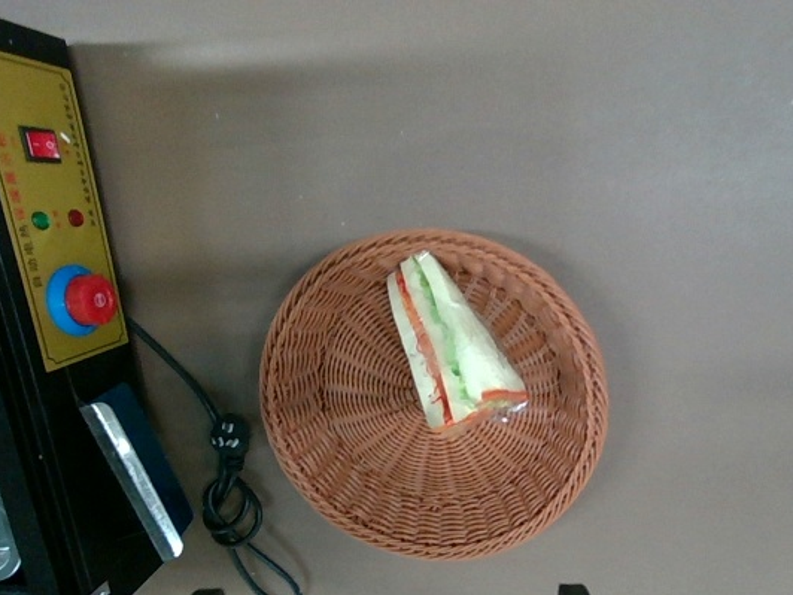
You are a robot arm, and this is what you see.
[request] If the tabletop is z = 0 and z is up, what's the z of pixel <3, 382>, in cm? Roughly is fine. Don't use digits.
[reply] fifteen centimetres
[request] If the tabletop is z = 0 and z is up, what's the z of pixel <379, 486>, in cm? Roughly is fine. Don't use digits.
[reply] two centimetres
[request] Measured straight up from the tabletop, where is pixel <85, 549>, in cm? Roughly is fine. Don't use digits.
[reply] thirteen centimetres
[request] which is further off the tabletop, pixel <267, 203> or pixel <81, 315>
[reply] pixel <81, 315>
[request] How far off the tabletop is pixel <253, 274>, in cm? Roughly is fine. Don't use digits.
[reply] zero centimetres
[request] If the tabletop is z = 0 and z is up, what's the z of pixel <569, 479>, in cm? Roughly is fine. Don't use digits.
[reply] six centimetres
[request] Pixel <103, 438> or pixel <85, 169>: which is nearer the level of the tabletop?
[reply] pixel <85, 169>
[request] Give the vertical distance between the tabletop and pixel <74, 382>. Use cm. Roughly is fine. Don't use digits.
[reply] nine centimetres
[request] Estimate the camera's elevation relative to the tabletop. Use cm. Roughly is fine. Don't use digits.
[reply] fifty centimetres
